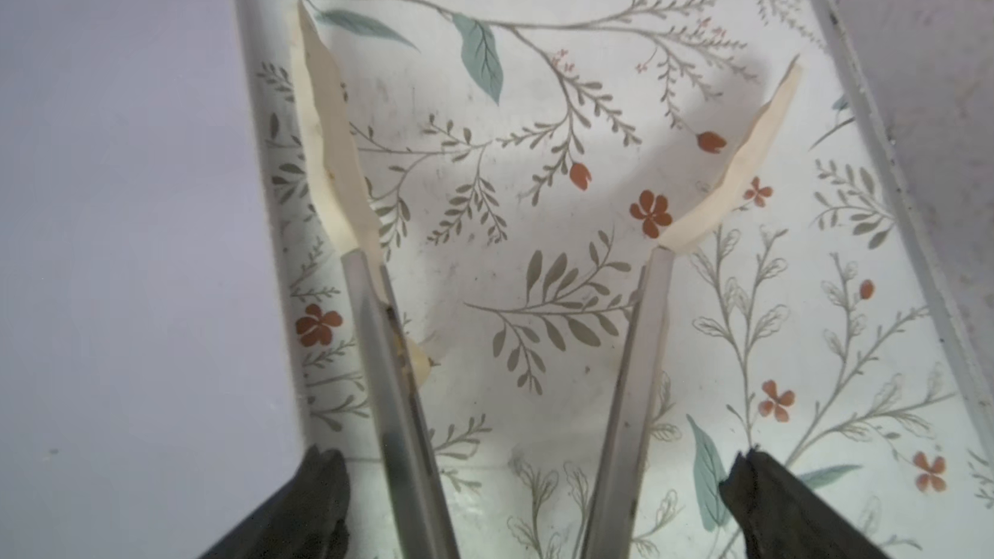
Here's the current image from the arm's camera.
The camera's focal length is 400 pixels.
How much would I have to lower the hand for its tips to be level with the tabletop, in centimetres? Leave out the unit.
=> 4.6
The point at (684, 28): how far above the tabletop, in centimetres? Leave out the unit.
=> 0.0
